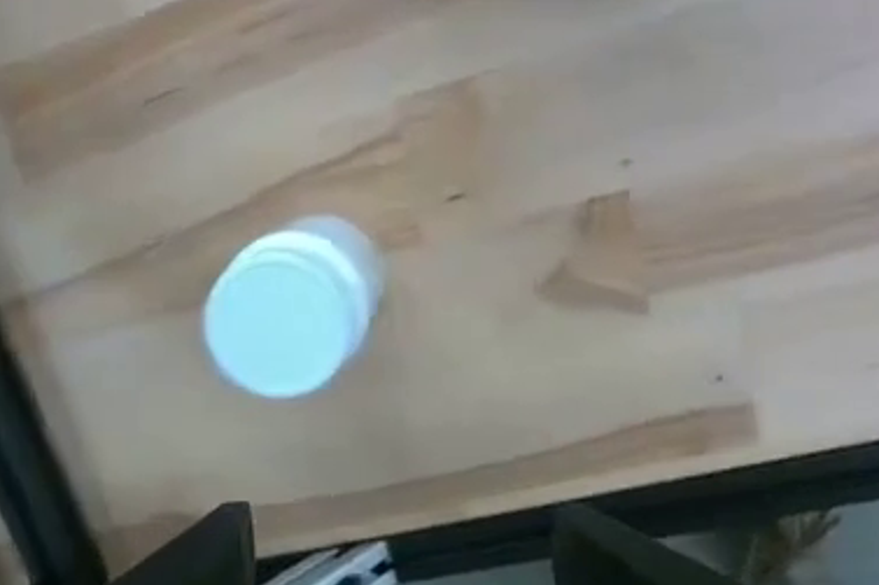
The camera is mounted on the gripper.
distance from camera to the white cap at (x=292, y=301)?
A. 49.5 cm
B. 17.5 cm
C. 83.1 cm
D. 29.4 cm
B.
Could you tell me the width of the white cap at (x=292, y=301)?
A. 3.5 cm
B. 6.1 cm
A.
